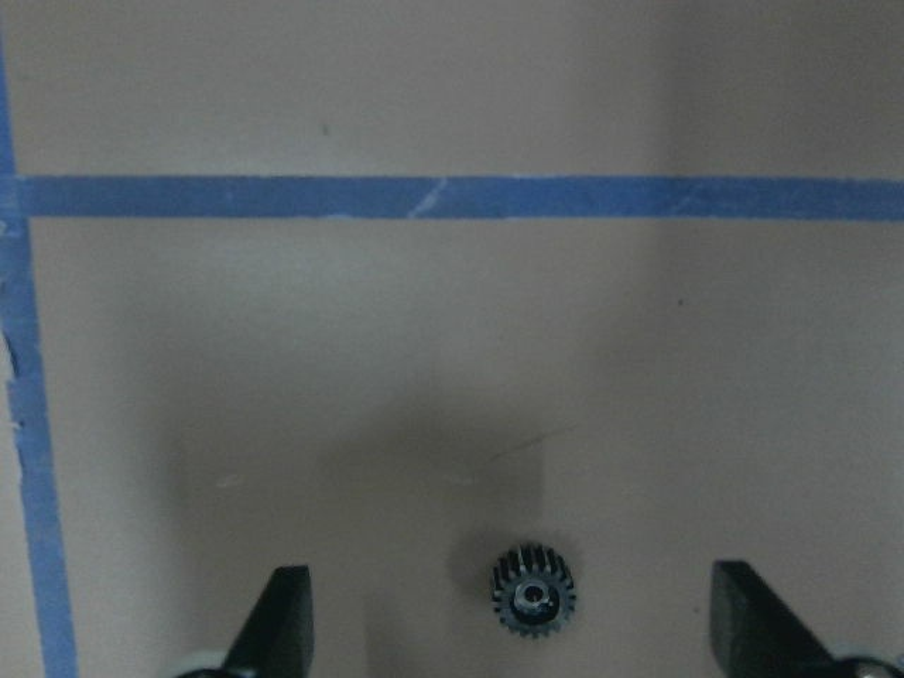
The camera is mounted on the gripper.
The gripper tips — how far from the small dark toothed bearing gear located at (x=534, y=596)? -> around 2.0 centimetres
